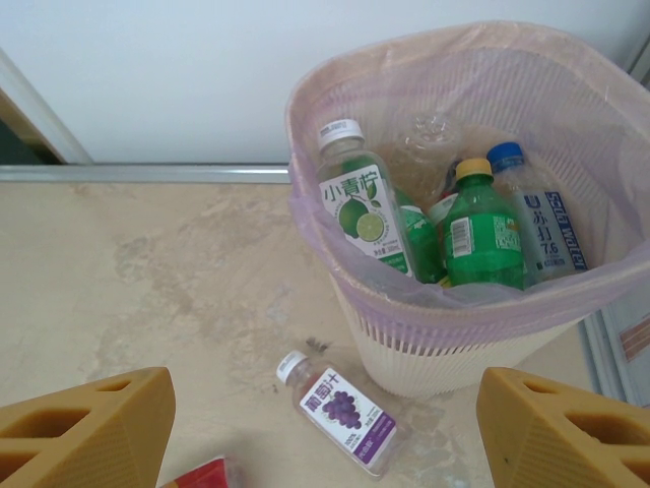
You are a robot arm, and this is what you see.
Comparing the spot at pixel (649, 127) with the yellow cap at pixel (473, 168), the nearer to the camera is the spot at pixel (649, 127).
Looking through the camera, the purple grape label at pixel (345, 412) is about 425 millimeters away.
The spot at pixel (453, 400) and the white cap at pixel (340, 131) are 327 millimeters apart.
The z-distance from the camera to the pink liner at pixel (457, 336) is 239 millimeters.
Of the white cap at pixel (340, 131) and the spot at pixel (453, 400), the one farther from the camera is the spot at pixel (453, 400).
